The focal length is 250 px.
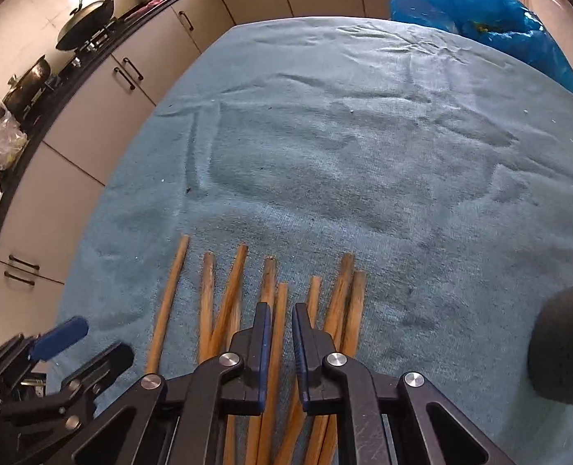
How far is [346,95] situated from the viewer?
0.194m

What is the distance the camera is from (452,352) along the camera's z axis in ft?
0.356

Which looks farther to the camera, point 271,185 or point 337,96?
point 337,96

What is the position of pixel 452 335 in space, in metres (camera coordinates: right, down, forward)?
(0.095, 0.057, 0.112)

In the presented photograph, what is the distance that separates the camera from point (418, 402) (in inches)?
2.02

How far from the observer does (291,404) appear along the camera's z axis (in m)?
0.116

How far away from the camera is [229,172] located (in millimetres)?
189

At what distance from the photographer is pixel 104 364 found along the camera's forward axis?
0.319 ft

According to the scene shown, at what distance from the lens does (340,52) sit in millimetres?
223

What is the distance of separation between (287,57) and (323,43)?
5.1cm

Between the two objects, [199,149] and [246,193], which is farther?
[199,149]

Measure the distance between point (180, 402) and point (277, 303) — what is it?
0.291 ft

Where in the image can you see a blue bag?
[484, 13]

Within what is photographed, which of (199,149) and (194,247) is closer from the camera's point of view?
(194,247)

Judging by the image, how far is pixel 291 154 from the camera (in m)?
0.182

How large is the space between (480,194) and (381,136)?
8.4cm

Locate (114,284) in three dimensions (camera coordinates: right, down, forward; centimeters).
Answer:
(-14.8, 4.4, 17.8)

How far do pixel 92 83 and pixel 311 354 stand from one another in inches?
38.61
